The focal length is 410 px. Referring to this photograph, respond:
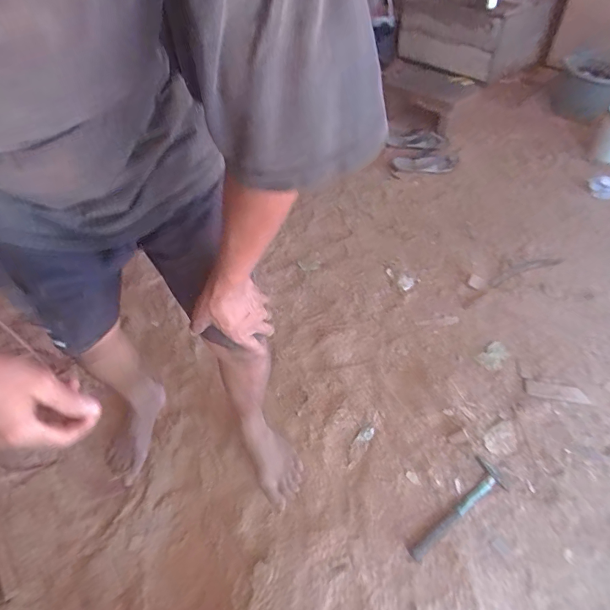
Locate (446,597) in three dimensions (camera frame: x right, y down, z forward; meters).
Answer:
(0.260, 0.538, 0.762)

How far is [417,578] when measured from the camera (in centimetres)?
78.9

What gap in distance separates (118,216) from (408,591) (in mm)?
822

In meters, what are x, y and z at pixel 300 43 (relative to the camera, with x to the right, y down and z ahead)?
(-0.003, -0.159, 0.252)

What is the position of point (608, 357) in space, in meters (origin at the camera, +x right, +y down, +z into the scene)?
(0.776, 0.134, 1.059)

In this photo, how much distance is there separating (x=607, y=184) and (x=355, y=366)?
3.454 ft

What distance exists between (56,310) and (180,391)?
53.6 centimetres

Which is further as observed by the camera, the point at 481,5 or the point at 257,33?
the point at 481,5

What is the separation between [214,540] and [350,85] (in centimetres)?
91.3

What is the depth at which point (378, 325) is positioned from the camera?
115.5cm

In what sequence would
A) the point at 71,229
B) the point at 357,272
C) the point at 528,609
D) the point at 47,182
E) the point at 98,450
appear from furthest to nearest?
the point at 357,272 > the point at 98,450 > the point at 528,609 > the point at 71,229 > the point at 47,182

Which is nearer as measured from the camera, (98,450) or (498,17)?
(98,450)

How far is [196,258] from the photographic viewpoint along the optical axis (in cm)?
59.2

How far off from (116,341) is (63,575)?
1.585 ft

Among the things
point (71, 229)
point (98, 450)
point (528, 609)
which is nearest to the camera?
point (71, 229)

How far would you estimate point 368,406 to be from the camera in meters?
0.995

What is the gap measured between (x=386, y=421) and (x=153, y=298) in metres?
0.783

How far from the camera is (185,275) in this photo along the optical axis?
0.609 m

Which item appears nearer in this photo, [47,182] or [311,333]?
[47,182]

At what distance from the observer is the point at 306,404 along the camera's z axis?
3.304 feet

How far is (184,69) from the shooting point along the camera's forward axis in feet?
0.956

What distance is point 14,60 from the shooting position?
26.5cm

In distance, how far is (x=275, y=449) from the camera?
0.959 meters
